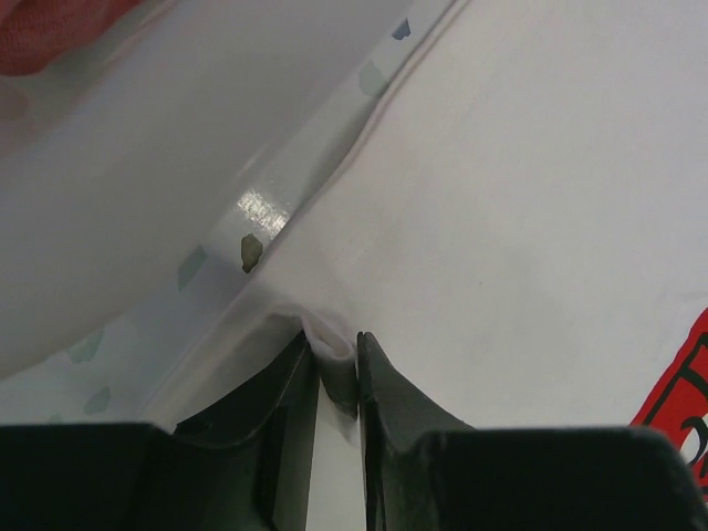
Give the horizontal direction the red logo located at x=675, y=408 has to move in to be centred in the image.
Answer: left
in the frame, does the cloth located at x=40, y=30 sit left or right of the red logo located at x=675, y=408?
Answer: left
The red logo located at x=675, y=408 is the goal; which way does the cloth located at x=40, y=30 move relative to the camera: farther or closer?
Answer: farther
